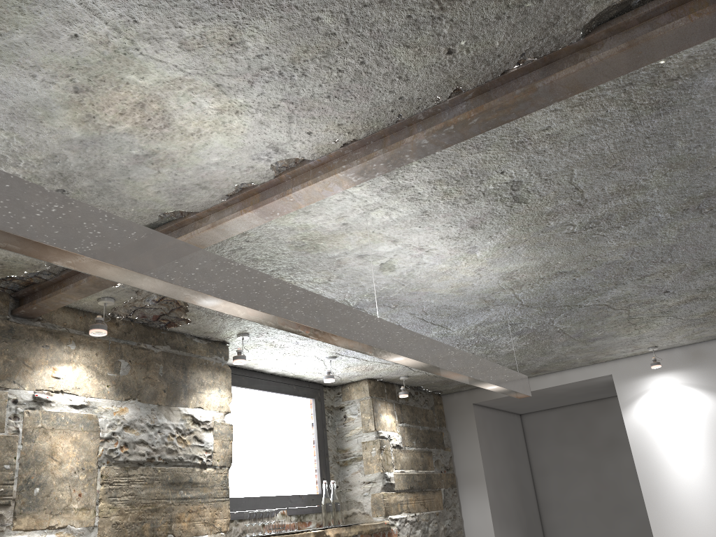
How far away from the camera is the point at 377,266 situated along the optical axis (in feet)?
9.13

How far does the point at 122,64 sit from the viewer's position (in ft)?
4.77

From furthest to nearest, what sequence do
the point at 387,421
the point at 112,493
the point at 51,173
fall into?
the point at 387,421
the point at 112,493
the point at 51,173

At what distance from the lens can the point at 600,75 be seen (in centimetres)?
153

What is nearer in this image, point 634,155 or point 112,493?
point 634,155

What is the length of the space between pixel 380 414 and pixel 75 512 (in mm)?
2706

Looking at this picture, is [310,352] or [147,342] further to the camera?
[310,352]

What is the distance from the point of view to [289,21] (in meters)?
1.38

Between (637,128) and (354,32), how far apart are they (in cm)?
102

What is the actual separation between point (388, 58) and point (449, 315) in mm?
2276

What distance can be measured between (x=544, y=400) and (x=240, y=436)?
11.1 ft

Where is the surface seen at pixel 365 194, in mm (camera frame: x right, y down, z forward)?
(26, -256, 2155)

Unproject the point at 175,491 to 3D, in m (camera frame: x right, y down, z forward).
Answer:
(-0.90, 1.11, 3.08)

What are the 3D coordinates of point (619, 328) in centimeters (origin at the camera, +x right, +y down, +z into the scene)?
(181, 41, 430)

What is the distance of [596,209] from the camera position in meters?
2.46

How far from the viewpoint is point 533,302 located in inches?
139

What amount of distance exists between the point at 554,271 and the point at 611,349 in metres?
2.18

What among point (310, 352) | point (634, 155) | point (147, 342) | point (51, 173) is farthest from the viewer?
point (310, 352)

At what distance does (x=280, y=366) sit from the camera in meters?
4.34

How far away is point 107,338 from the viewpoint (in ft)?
9.81

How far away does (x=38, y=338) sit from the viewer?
8.84 feet

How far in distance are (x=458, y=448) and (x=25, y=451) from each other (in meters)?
4.16

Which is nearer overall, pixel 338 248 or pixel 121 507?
pixel 338 248
